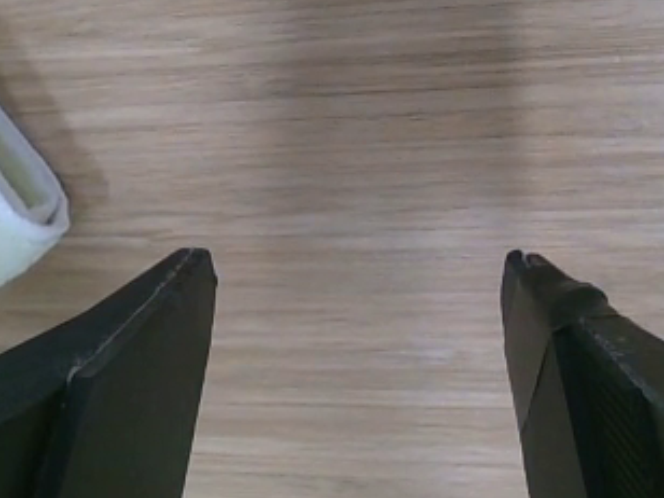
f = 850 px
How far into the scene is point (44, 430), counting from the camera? About 79 millimeters.
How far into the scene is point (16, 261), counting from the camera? About 217 millimeters.
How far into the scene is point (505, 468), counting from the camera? About 227 millimeters.
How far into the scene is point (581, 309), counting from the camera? About 114 millimeters.
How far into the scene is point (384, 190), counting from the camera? About 203 millimeters.
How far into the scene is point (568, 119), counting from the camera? About 187 millimeters.
